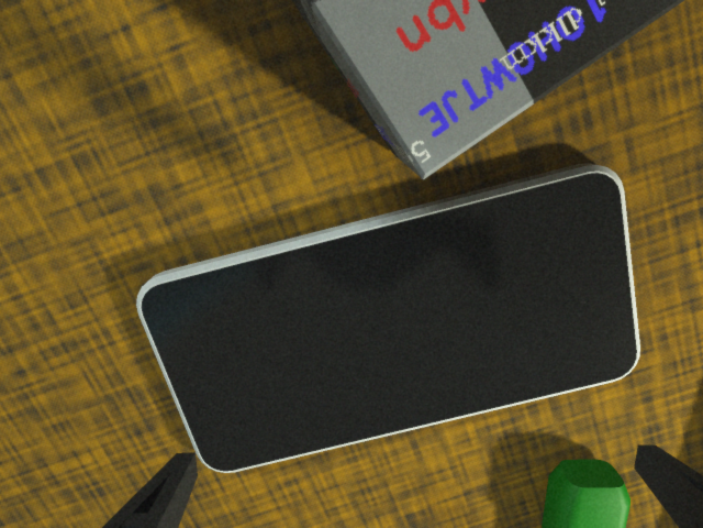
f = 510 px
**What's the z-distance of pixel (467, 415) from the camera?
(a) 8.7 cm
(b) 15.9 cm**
b

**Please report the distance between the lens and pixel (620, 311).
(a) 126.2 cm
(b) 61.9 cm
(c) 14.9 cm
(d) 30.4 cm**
c

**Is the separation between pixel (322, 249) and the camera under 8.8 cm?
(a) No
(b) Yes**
a

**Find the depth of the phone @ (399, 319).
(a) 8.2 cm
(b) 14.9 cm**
b

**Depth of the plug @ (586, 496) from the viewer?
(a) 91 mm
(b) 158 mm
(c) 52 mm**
b

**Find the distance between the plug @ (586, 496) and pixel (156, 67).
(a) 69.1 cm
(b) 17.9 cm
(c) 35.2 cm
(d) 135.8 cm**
b

